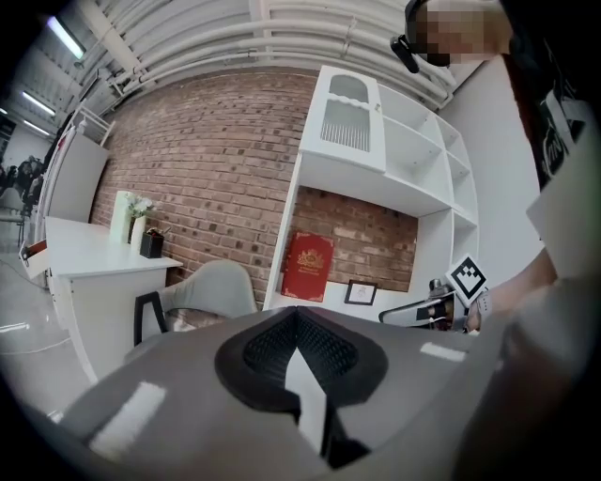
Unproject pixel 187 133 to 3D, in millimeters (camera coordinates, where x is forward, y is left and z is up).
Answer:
(735, 819, 773)

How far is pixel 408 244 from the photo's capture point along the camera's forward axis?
2.432 feet

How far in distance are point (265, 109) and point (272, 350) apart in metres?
1.208

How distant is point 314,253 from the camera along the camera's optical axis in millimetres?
576

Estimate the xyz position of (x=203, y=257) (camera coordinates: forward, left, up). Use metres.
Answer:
(0.689, 0.523, -0.105)

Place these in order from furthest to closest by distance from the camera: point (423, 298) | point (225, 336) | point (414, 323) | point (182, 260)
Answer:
point (182, 260) → point (423, 298) → point (414, 323) → point (225, 336)

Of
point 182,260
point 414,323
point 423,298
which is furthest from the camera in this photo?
point 182,260

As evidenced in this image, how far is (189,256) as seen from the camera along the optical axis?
685mm

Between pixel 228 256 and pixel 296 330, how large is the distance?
70.0cm

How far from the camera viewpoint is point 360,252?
2.379 feet

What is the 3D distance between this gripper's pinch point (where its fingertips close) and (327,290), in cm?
55.5

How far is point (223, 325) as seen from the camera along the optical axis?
0.072 metres

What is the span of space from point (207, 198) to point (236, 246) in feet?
1.096

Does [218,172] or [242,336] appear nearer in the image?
[242,336]

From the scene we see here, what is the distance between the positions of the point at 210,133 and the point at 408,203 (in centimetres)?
125.2

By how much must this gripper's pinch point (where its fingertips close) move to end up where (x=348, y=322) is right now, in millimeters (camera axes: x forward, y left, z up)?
(-31, -24, 0)

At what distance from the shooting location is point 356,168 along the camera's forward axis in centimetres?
43.7

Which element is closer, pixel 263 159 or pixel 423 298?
pixel 423 298

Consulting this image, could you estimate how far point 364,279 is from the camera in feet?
2.352

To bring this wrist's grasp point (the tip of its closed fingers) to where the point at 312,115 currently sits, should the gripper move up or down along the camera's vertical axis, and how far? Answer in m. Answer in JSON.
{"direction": "up", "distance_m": 0.505}

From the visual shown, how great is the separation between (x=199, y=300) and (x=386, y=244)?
1.041 m

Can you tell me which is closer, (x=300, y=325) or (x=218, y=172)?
(x=300, y=325)

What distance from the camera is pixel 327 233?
72.4 cm

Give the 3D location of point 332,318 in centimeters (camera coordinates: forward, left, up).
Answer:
(8.7, -2.3, -5.4)

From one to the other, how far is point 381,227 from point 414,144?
489mm

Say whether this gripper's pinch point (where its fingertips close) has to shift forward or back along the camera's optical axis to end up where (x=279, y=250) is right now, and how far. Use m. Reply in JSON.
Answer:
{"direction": "forward", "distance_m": 0.288}

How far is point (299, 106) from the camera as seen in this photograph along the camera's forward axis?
2.546ft
